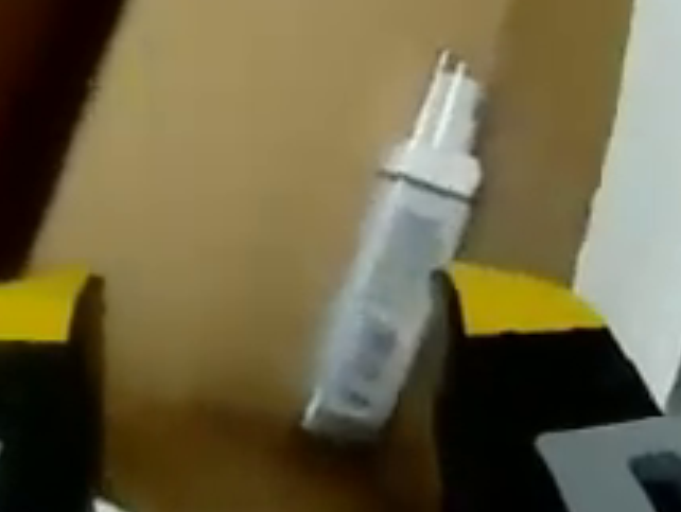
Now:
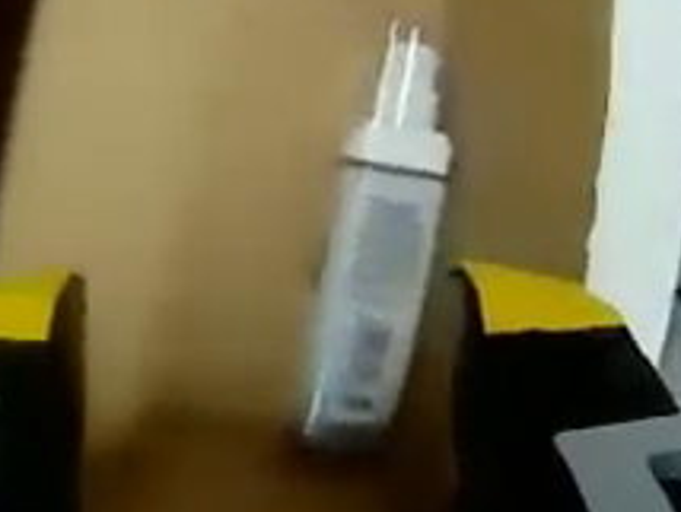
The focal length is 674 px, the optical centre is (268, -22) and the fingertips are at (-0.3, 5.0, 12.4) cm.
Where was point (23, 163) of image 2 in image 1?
[92, 141]
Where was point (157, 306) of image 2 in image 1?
[192, 290]
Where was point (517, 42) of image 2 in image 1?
[548, 79]
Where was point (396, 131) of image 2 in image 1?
[431, 152]
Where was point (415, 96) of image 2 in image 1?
[454, 123]
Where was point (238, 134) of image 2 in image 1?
[289, 140]
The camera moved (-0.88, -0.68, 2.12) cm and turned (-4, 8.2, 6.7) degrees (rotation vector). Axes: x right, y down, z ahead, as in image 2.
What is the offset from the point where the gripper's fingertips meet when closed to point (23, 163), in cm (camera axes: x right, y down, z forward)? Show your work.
In image 1: (92, 141)
Lens distortion: too large to triangulate
Estimated depth ≈ 17.9 cm
Right of the camera ≈ -7.0 cm
Down from the camera ≈ 5.3 cm
Offset = (right, down, depth) - fingertips = (-7.0, 5.3, 17.9) - (-0.3, 5.0, 12.4) = (-6.7, 0.3, 5.5) cm
If I closed now, would that point be between the fingertips? no
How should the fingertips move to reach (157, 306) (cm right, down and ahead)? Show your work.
In image 1: (192, 290)
Lens distortion: too large to triangulate
Estimated depth ≈ 17.4 cm
Right of the camera ≈ -3.2 cm
Down from the camera ≈ 9.4 cm
Offset = (right, down, depth) - fingertips = (-3.2, 9.4, 17.4) - (-0.3, 5.0, 12.4) = (-2.9, 4.4, 5.0) cm
If I closed now, would that point be between the fingertips? no
